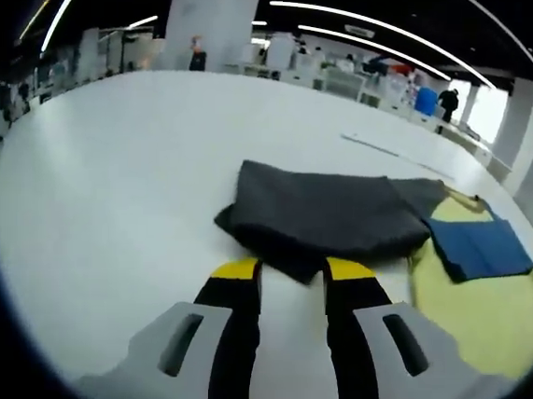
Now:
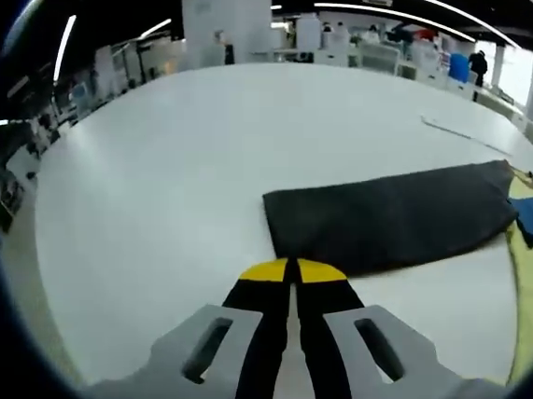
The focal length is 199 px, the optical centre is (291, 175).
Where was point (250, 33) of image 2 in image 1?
[227, 43]
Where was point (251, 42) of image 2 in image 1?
[226, 53]
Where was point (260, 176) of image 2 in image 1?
[138, 160]
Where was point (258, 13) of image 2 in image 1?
[239, 25]
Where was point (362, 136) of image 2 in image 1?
[253, 139]
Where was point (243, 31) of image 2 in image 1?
[220, 40]
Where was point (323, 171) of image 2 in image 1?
[188, 162]
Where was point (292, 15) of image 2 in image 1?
[273, 33]
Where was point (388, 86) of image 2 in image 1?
[329, 104]
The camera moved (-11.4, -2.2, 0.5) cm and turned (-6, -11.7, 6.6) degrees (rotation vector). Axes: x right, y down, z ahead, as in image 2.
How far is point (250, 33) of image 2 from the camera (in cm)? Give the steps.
Same point in image 1: (227, 43)
Lens distortion: too large to triangulate
Estimated depth ≈ 216.7 cm
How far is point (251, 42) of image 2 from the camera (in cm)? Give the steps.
Same point in image 1: (226, 53)
Lens distortion: too large to triangulate
Estimated depth ≈ 224.2 cm
